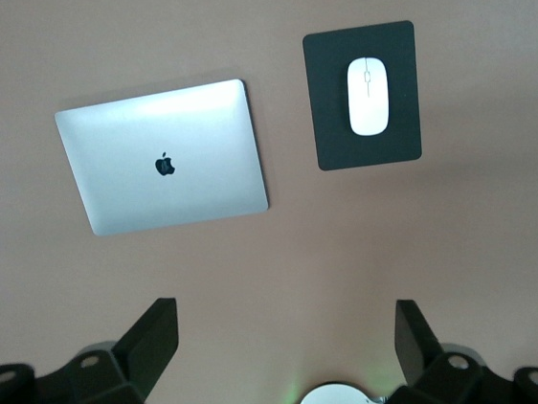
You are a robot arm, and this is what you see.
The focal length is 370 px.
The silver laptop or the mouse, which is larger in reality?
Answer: The silver laptop
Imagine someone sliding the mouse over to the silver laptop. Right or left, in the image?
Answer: Left
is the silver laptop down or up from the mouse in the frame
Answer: Down
